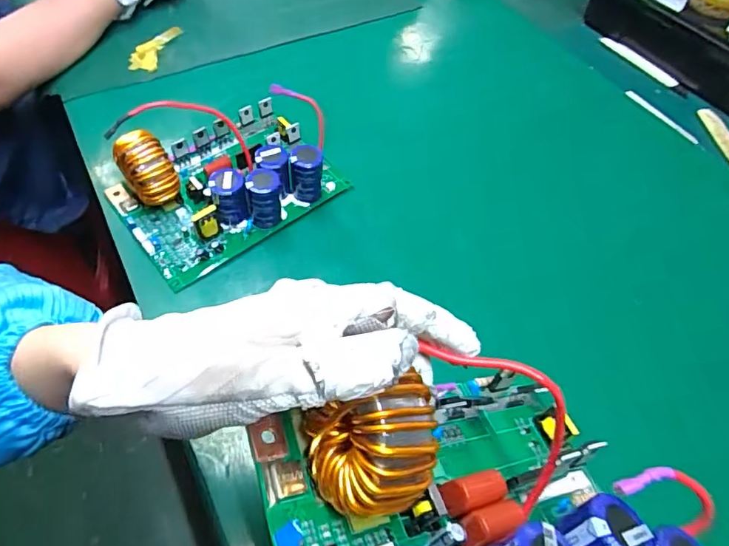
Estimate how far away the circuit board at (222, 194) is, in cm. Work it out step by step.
Opposite edges: (121, 221), (318, 103)
Real size: about 21.0 cm
Size in the image = sqrt((318 - 121)^2 + (221 - 103)^2) = 230 px
Focal length: about 500 px
Depth = focal length * real size / size in the image = 500 * 21.0 / 230 = 45.7 cm
